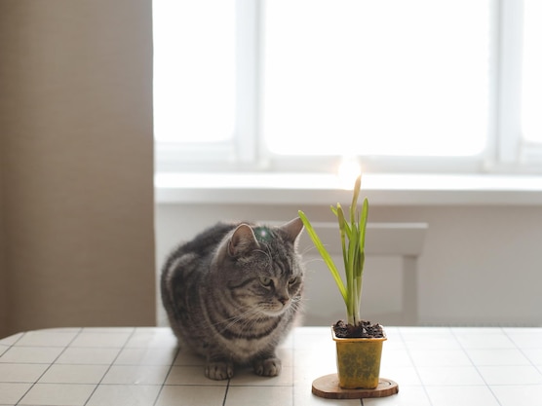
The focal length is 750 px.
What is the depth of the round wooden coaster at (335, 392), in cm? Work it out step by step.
Edge pixels: (311, 386), (398, 386)
Physical span ≈ 13.7 cm
Span in the image = 398 - 311 = 87 px
Distance from the camera = focal length × physical span / span in the image = 750 × 13.7 / 87 = 118.1 cm
